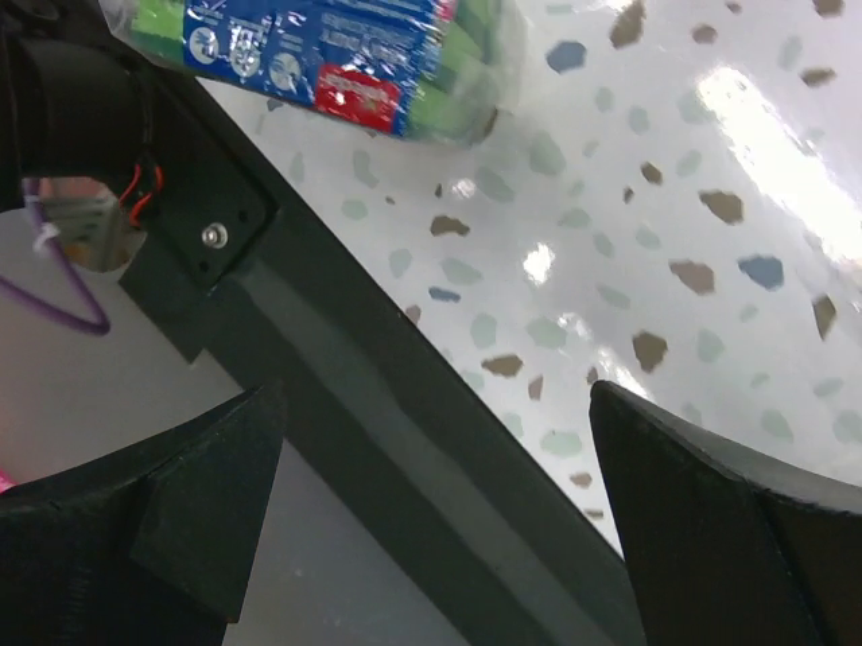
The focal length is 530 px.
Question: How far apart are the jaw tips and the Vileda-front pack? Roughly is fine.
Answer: roughly 10 cm

